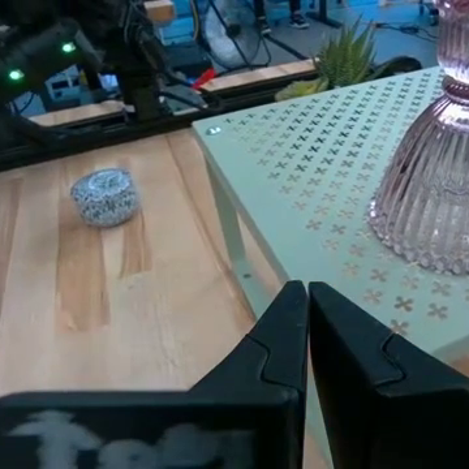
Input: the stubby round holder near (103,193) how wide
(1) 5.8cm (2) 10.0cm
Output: 1
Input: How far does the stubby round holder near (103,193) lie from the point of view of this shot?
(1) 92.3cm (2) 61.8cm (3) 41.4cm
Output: 3
